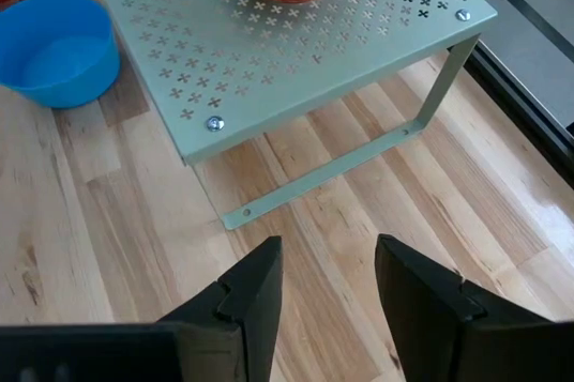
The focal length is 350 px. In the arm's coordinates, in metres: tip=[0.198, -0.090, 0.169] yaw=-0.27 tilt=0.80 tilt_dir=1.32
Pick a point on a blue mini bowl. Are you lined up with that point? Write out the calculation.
Blue mini bowl: at (47, 49)
Going straight down, the gripper lands at: (317, 314)
Offset right in the picture ≈ -0.283 m
Offset up in the picture ≈ 0.263 m
Picture right, in the arm's axes = (cos(yaw), sin(yaw)) = (cos(-0.27), sin(-0.27)) = (0.964, -0.267)
Picture up, in the arm's axes = (-sin(yaw), cos(yaw)) = (0.267, 0.964)
Move = offset right × picture right + offset up × picture up = -0.283 × (0.964, -0.267) + 0.263 × (0.267, 0.964) = (-0.203, 0.329) m
Target = tip + move = (0.198, -0.090) + (-0.203, 0.329) = (-0.005, 0.239) m
Distance to move = √((-0.203)² + 0.329²) = 0.387 m
Lined up (within 0.02 m)? 0.387 ≥ 0.02, so no
